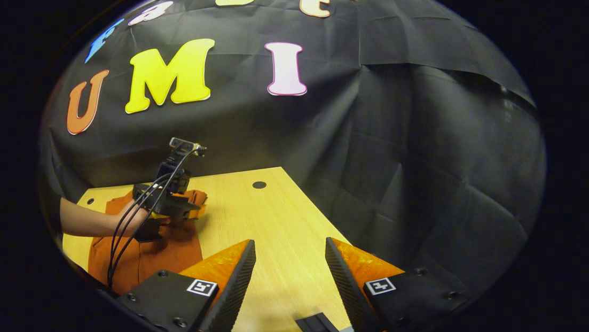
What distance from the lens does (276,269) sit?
30.7cm

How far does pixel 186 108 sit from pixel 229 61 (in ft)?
0.84

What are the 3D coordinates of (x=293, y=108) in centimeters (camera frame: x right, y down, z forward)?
(-0.1, -28.3, 70.4)

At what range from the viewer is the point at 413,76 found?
1.634ft

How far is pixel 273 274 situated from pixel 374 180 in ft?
2.32

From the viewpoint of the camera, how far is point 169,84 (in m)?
0.43

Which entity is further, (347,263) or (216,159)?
(216,159)

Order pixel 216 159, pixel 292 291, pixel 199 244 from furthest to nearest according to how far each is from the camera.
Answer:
1. pixel 216 159
2. pixel 199 244
3. pixel 292 291

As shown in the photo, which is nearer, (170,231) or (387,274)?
(387,274)

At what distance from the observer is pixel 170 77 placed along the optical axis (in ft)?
1.36

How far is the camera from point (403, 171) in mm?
671

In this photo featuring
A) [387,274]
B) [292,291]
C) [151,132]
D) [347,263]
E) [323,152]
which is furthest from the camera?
[323,152]

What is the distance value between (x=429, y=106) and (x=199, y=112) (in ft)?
2.90

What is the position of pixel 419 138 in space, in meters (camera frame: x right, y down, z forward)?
(0.525, -0.133, 0.569)

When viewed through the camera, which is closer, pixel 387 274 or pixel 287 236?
pixel 387 274

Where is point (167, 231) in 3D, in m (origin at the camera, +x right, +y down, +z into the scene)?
(-0.356, 0.207, 0.351)

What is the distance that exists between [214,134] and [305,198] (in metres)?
0.44

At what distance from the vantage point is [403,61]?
0.50 m

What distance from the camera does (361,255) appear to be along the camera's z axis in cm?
10.6

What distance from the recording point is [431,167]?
1.776 ft

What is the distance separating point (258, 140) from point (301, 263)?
0.56 metres

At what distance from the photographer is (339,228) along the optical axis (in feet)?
3.42

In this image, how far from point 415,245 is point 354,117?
2.689ft
